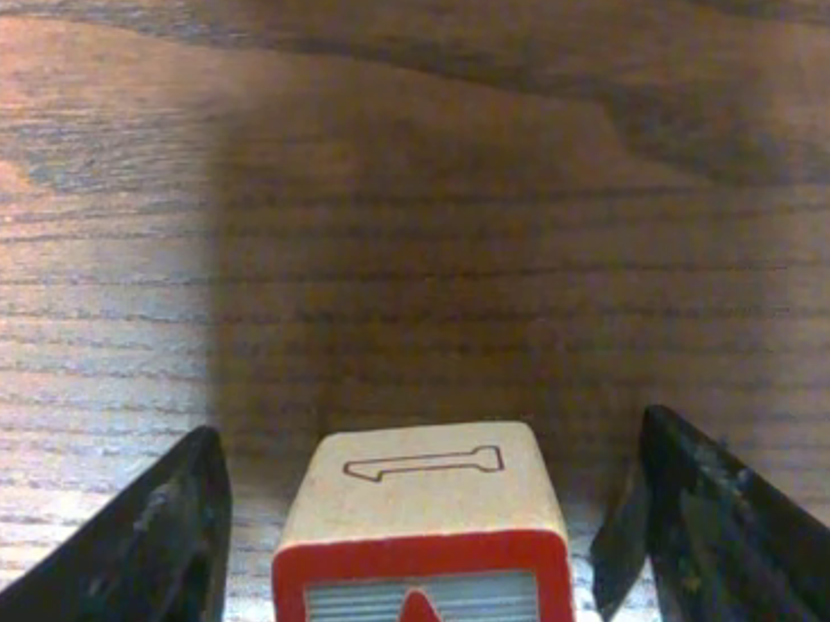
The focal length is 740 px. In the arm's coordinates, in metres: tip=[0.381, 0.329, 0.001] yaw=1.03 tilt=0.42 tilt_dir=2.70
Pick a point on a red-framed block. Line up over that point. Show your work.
Red-framed block: pixel (424, 510)
Going straight down, the gripper lands at: (414, 490)
Gap right in the image ≈ 0.003 m
Gap up in the image ≈ 0.005 m (as if seen from straight overhead; perspective puts the point's pixel below the landing spot)
Image right, in the arm's axes = (cos(yaw), sin(yaw)) = (cos(1.03), sin(1.03)) = (0.515, 0.857)
Image up, in the arm's axes = (-sin(yaw), cos(yaw)) = (-0.857, 0.515)
Move = gap right × image right + gap up × image up = 0.003 × (0.515, 0.857) + 0.005 × (-0.857, 0.515) = (-0.003, 0.005) m
Goal = tip + move = (0.381, 0.329) + (-0.003, 0.005) = (0.378, 0.334) m
Distance to move = √((-0.003)² + 0.005²) = 0.006 m
Lined up before moving (within 0.02 m)? 0.006 < 0.02, so yes
